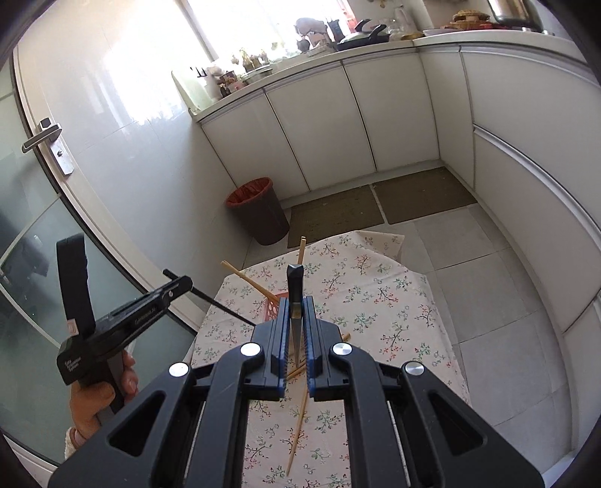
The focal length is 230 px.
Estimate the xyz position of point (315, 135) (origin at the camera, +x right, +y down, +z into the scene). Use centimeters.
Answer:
(9.8, -58.2, 109.5)

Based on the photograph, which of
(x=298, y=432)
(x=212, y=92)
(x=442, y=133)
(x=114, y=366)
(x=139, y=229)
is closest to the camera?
(x=114, y=366)

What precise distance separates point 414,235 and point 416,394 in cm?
97.5

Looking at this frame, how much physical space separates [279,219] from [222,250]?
1.131 feet

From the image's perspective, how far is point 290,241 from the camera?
47.58 inches

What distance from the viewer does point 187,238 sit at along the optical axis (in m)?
0.867

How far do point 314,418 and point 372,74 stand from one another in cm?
129.2

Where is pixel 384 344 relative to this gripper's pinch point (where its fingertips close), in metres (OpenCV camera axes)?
(0.172, 0.154, 0.277)

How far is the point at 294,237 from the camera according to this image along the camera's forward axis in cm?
122.8

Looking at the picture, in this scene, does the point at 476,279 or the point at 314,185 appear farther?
the point at 314,185

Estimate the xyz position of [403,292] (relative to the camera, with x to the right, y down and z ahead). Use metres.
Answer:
(0.238, 0.098, 0.472)

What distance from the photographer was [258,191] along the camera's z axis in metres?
1.253

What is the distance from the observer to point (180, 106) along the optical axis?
918 mm

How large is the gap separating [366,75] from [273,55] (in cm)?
83.0

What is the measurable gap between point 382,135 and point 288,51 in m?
0.956

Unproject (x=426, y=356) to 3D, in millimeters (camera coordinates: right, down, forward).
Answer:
(244, 203, 349)

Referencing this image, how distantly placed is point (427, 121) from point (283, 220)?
38.44 inches

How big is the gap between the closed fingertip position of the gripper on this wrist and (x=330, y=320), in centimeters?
39.9

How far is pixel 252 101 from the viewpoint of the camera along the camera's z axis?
0.974m

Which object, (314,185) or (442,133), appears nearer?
(442,133)

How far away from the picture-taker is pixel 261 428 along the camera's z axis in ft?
1.183

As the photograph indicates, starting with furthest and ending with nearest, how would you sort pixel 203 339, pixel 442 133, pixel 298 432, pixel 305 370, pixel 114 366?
pixel 442 133
pixel 203 339
pixel 305 370
pixel 298 432
pixel 114 366

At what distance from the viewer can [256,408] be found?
1.315 feet

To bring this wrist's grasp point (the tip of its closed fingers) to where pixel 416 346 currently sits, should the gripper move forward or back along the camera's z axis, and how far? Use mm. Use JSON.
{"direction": "forward", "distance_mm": 245}

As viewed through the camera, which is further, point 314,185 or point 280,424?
point 314,185

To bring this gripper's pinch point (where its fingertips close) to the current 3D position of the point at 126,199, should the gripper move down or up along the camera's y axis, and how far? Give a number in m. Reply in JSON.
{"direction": "up", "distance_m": 0.198}

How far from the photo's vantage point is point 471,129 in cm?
63.1
